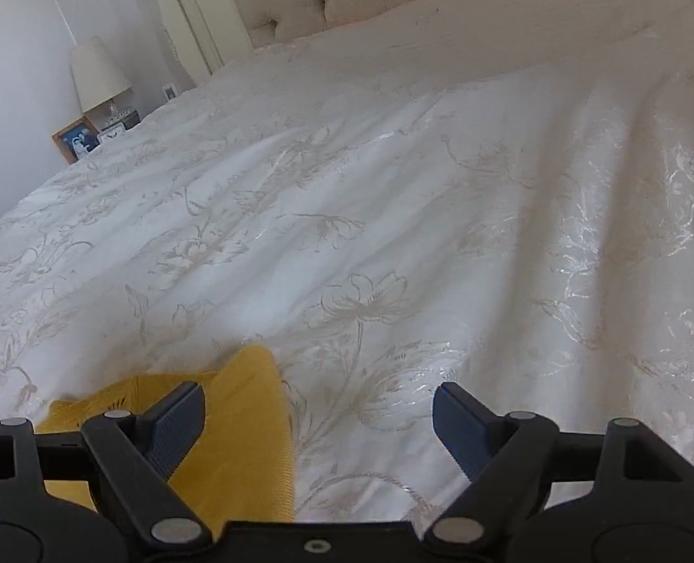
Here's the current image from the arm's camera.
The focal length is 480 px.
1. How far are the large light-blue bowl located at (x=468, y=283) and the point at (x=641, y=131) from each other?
Not in view
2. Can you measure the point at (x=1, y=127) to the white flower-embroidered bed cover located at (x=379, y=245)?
160.9 cm
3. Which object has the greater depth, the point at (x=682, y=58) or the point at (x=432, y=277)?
The point at (x=682, y=58)
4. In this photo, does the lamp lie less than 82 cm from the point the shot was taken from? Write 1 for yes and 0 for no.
0
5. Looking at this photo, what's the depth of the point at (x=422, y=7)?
75.9 cm
